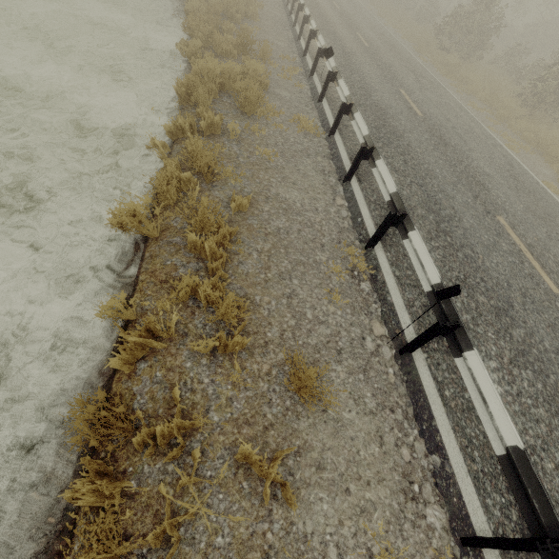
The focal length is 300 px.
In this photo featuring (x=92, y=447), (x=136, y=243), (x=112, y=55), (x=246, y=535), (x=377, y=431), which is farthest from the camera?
(x=112, y=55)

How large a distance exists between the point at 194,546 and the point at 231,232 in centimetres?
364

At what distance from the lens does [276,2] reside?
1700 centimetres

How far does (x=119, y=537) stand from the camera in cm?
239

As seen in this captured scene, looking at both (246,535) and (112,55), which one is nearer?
(246,535)

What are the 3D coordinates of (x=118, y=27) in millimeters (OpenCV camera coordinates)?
(-5283, -8267, 9882)

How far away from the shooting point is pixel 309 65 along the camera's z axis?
1103 centimetres

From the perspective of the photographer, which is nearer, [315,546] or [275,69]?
[315,546]

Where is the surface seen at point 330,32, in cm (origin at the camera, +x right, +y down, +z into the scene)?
(246, -1188, 1482)

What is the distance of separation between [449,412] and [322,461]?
1.78 metres

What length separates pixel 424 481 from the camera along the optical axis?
3.35 meters

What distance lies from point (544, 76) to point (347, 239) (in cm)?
1737

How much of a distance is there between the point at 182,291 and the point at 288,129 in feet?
19.5

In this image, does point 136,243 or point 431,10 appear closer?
point 136,243

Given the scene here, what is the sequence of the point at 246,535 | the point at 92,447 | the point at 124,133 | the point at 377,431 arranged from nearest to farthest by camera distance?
the point at 246,535
the point at 92,447
the point at 377,431
the point at 124,133

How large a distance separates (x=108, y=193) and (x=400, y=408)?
5.65 metres

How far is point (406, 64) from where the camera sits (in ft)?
49.5

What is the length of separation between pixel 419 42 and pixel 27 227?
2612 cm

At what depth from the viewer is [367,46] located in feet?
49.2

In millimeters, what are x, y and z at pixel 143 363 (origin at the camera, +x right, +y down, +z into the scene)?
(-1525, 937, 3359)

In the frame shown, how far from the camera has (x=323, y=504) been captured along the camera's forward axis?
2.96 meters

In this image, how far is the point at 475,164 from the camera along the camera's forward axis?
9.09m

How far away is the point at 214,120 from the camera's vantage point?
21.0ft
